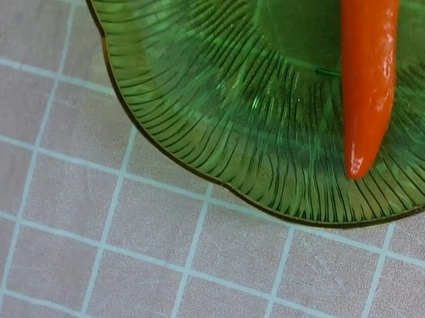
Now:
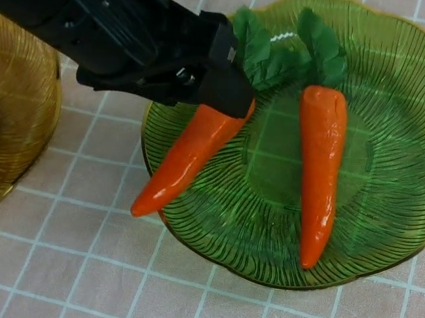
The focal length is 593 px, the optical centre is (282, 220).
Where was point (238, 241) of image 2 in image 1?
[247, 127]
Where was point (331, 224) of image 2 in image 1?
[390, 103]
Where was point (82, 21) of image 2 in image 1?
moved
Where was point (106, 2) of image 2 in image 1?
moved
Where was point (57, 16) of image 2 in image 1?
moved
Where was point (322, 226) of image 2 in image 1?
[377, 110]
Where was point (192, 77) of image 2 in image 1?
moved
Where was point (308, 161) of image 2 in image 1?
[356, 1]
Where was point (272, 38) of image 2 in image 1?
out of view
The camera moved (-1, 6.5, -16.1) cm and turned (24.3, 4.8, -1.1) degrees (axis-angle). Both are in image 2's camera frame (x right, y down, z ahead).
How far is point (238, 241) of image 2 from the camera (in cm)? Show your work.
In image 1: (247, 127)
Lens distortion: small
Without the rotation = (247, 127) rotated by (-24.3, -4.8, 1.1) degrees = (194, 382)
Disparity in y = 382 − 241 = 141 px
Pixels from centre = 382 − 220 = 162 px
Depth = (focal length × move down − pixels from centre × move ahead) / disparity = (593 × 6.5 − 162 × (-16.1)) / 141 = (3854.5 − (-2608.2)) / 141 = 6462.7 / 141 = 45.8 cm
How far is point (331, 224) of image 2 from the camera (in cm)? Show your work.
In image 1: (390, 103)
Lens distortion: small
Without the rotation = (390, 103) rotated by (-24.3, -4.8, 1.1) degrees = (339, 360)
Disparity in y = 360 − 224 = 136 px
Pixels from centre = 360 − 220 = 140 px
Depth = (focal length × move down − pixels from centre × move ahead) / disparity = (593 × 6.5 − 140 × (-16.1)) / 136 = (3854.5 − (-2254)) / 136 = 6108.5 / 136 = 44.9 cm
